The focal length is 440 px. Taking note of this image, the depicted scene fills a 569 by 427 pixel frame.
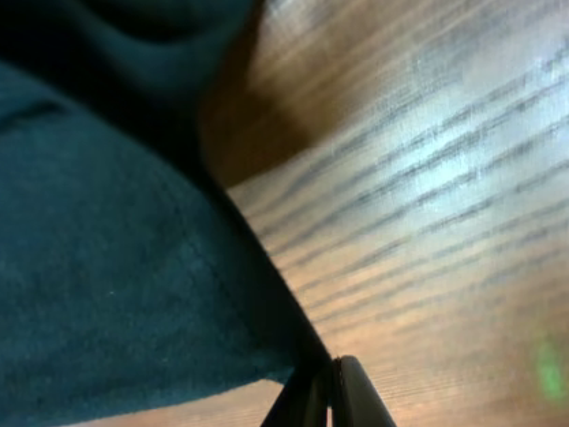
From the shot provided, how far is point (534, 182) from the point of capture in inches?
4.45

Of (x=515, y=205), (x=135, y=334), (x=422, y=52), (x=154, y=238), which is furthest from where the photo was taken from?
(x=135, y=334)

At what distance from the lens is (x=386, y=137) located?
0.377 ft

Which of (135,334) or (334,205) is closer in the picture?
(334,205)

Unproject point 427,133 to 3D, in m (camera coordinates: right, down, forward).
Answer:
(0.037, -0.021, 0.111)

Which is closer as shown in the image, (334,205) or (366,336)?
(334,205)

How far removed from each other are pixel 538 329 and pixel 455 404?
0.235 feet

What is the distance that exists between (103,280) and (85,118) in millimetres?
66

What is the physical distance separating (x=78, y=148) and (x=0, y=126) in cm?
2.3

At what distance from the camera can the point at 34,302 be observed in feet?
0.60

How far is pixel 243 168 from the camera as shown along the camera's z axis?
13.4 cm

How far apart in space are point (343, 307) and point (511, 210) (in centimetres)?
7.5

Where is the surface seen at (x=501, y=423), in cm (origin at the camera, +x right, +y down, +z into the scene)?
(10.7, 10.4, 20.7)

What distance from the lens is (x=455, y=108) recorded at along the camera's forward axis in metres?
0.10

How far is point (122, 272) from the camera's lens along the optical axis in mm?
162

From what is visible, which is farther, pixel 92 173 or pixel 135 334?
pixel 135 334

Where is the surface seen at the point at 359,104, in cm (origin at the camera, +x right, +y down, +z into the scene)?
(1.9, -2.8, 11.1)

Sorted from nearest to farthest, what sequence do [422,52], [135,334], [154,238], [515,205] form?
1. [422,52]
2. [515,205]
3. [154,238]
4. [135,334]

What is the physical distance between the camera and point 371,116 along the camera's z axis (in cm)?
11.2

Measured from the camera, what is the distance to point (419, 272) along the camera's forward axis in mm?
147

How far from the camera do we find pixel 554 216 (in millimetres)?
118

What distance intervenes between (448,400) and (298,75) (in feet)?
0.56

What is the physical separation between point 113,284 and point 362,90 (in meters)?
0.12
